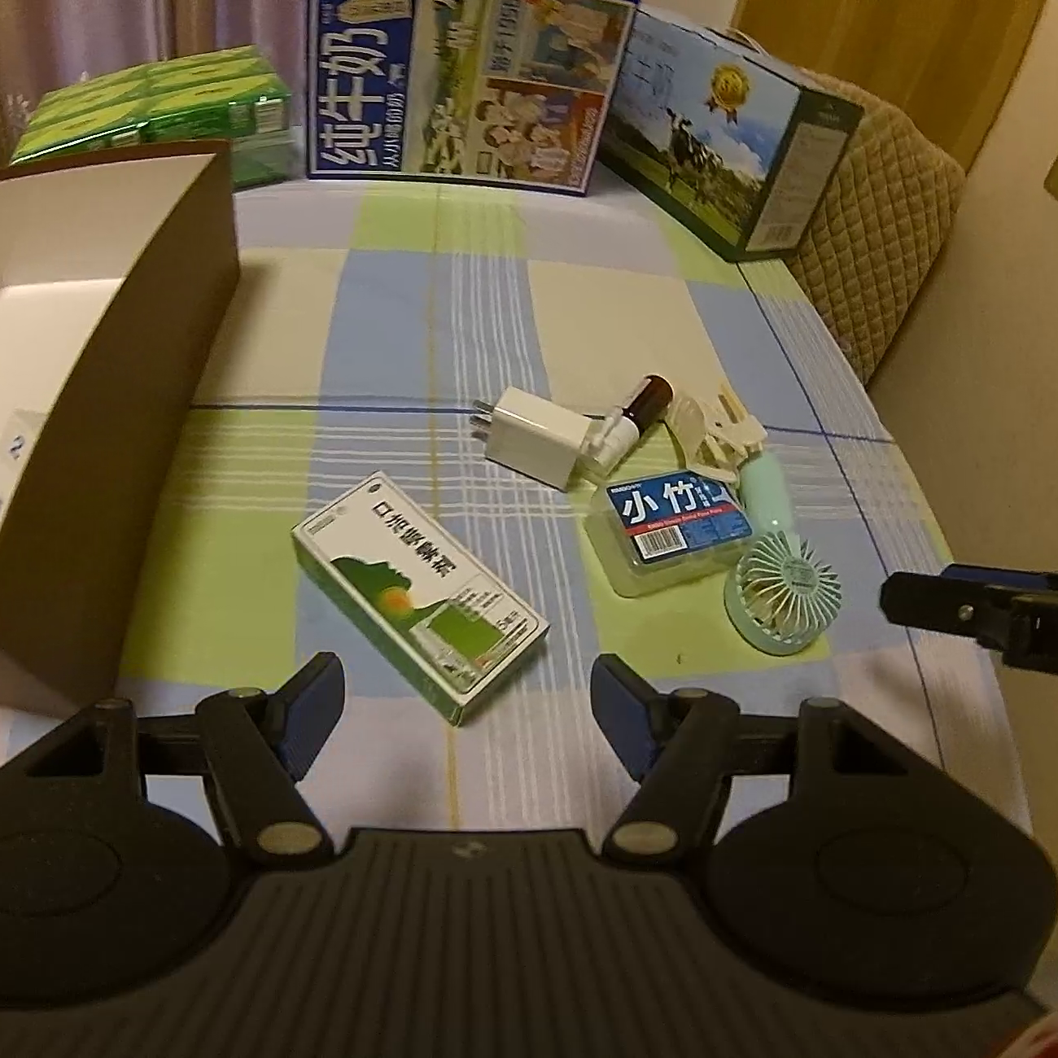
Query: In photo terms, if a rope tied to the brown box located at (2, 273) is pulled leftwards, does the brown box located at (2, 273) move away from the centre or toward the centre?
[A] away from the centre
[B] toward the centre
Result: A
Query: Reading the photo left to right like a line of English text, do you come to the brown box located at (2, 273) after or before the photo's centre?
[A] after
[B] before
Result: B
